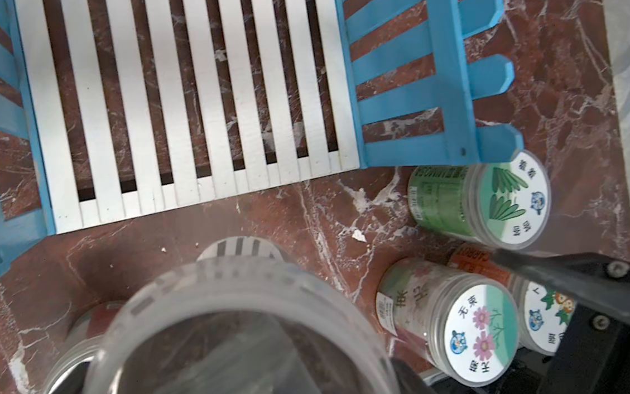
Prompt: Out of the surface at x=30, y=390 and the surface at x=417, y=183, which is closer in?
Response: the surface at x=30, y=390

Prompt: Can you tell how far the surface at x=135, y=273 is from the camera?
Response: approx. 302 millimetres

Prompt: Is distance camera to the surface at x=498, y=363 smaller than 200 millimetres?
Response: no

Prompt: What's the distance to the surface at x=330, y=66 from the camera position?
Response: approx. 355 millimetres

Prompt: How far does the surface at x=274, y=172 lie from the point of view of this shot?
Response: approx. 339 millimetres

